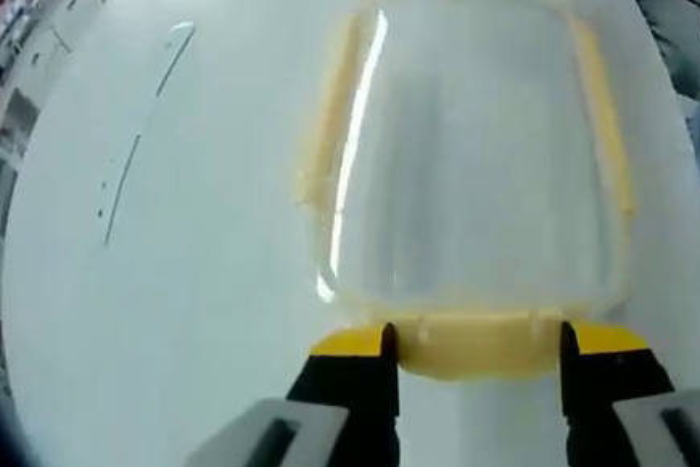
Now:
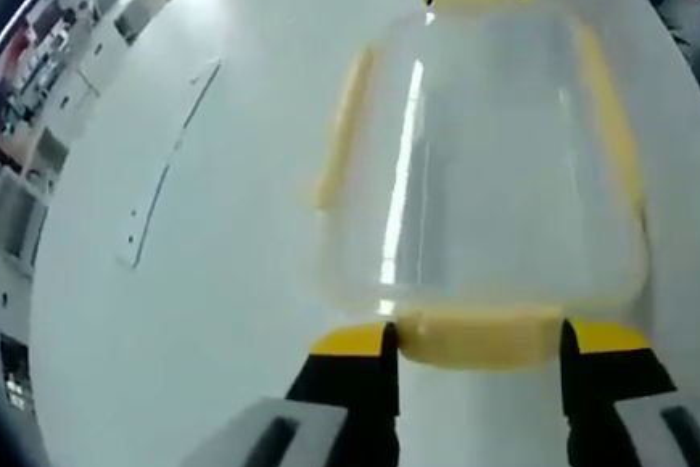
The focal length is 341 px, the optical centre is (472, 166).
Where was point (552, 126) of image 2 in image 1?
[541, 122]
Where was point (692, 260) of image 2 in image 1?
[665, 265]
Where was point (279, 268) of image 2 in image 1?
[258, 254]
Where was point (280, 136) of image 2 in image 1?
[259, 110]
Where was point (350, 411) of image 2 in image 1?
on the gripper
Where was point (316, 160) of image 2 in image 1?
[296, 139]
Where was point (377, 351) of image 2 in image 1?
on the gripper
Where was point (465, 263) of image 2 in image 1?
[451, 257]
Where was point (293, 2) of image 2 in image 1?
out of view
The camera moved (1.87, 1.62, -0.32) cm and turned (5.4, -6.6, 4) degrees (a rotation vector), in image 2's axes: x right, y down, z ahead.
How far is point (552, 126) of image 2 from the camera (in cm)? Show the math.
Match in image 1: (541, 122)
Lens distortion: small
Corrected for the turn = (541, 122) rotated by (-5.4, 6.6, -4) degrees = (580, 147)
Disparity in x = 580 − 552 = 28 px
Pixels from centre = 580 − 472 = 108 px
Depth = (focal length × move right − pixels from centre × move ahead) / disparity = (341 × 1.87 − 108 × (-0.32)) / 28 = (637.67 − (-34.56)) / 28 = 672.23 / 28 = 24.0 cm
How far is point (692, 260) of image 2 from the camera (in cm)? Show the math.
Match in image 1: (665, 265)
Lens distortion: too large to triangulate
Estimated depth ≈ 18.5 cm
